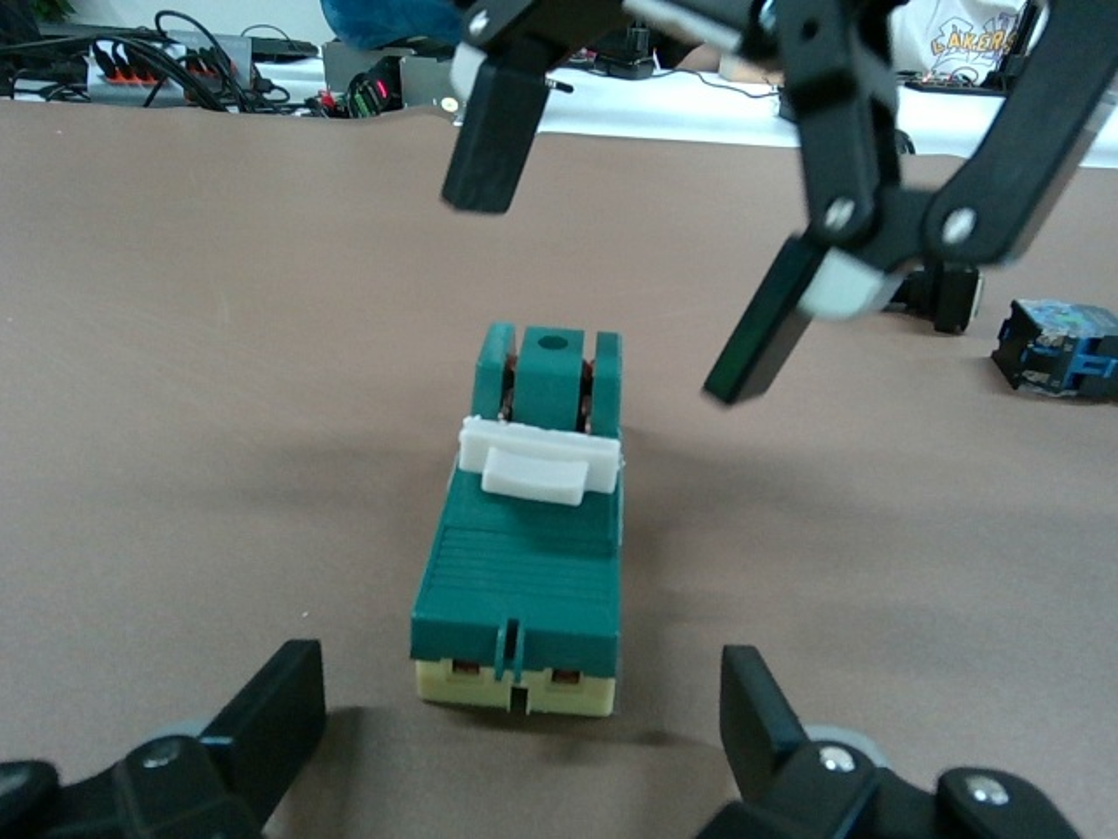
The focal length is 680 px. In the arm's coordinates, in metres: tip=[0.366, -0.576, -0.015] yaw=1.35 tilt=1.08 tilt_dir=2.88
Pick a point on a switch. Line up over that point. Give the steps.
Switch: at (524, 558)
Going straight down, the gripper lands at: (522, 683)
Error right in the image ≈ 0.000 m
Error up in the image ≈ 0.006 m
Image right, in the arm's axes = (cos(yaw), sin(yaw)) = (cos(1.35), sin(1.35)) = (0.219, 0.976)
Image up, in the arm's axes = (-sin(yaw), cos(yaw)) = (-0.976, 0.219)
Move = error right × image right + error up × image up = 0.000 × (0.219, 0.976) + 0.006 × (-0.976, 0.219) = (-0.006, 0.001) m
Target = tip + move = (0.366, -0.576) + (-0.006, 0.001) = (0.360, -0.575) m
Length of the move = √((-0.006)² + 0.001²) = 0.006 m
Lined up before the move (within 0.02 m)? 0.006 < 0.02, so yes
